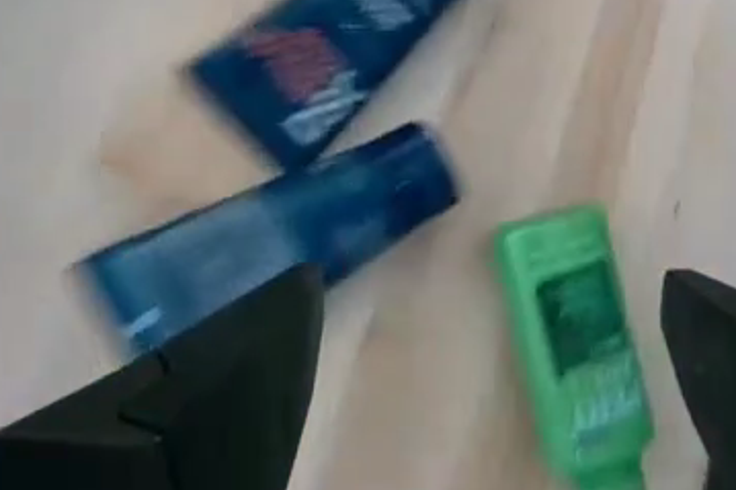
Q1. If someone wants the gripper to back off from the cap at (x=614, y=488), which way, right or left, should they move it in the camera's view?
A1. left

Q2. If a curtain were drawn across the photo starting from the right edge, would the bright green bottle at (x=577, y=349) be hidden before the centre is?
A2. yes

